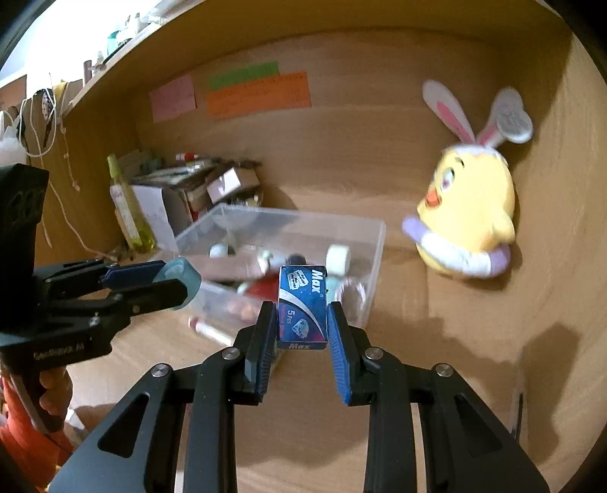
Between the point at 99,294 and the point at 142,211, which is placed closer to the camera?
the point at 99,294

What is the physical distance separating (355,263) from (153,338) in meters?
0.30

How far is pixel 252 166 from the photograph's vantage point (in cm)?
42.4

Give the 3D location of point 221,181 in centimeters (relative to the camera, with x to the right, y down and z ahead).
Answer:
(-13.7, -12.5, 38.8)

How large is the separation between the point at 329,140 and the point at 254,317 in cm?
30.3

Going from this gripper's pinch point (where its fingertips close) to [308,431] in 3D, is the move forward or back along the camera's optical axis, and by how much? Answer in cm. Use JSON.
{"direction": "forward", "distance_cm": 2.9}

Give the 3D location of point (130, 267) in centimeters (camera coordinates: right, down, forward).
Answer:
(-13.2, 1.2, 14.9)

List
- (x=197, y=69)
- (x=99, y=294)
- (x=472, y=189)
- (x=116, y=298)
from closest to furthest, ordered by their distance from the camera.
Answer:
(x=116, y=298), (x=472, y=189), (x=99, y=294), (x=197, y=69)

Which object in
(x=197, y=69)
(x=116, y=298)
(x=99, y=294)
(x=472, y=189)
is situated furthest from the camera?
(x=197, y=69)

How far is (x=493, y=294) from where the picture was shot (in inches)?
9.42

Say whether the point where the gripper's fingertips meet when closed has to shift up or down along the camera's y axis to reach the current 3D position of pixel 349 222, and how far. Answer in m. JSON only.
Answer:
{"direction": "up", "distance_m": 0.075}

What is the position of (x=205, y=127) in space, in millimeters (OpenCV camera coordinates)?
(-194, -258, 408)

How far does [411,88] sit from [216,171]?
352mm

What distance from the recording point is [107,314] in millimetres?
91

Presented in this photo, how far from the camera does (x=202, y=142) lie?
429mm

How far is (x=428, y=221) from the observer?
0.26 meters

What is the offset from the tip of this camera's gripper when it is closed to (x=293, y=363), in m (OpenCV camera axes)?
(-0.006, 0.076, 0.088)

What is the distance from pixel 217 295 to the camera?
21.5cm

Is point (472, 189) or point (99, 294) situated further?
point (99, 294)

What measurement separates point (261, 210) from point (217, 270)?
0.11 m

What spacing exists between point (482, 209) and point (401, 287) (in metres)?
0.14

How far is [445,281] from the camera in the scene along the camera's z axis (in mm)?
278

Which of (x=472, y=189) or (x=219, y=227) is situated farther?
(x=219, y=227)

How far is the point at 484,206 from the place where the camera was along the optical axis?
0.19m

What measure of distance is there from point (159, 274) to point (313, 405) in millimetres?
174

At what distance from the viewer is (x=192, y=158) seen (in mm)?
435

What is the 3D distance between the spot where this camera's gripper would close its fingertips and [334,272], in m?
0.17
